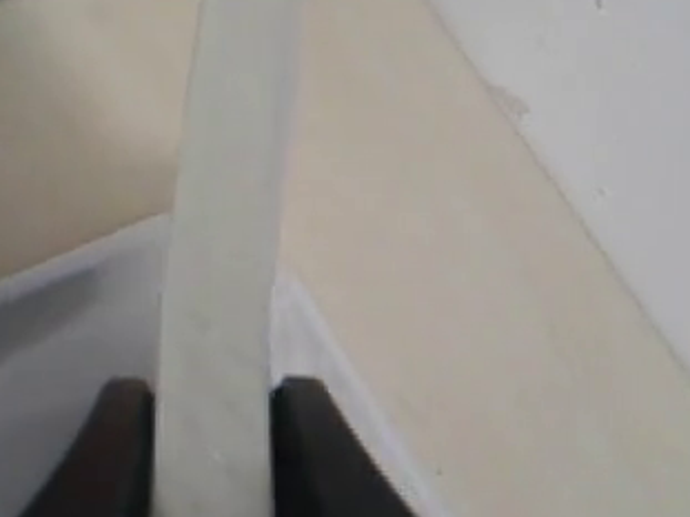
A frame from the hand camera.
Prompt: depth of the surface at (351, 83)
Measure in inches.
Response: 18 in

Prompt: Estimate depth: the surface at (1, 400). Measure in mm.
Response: 288 mm

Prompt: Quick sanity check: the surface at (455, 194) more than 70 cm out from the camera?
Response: No

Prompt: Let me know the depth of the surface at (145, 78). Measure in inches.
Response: 15 in

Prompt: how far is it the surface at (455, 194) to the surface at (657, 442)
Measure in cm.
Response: 13 cm

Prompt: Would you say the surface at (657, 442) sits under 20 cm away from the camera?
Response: No

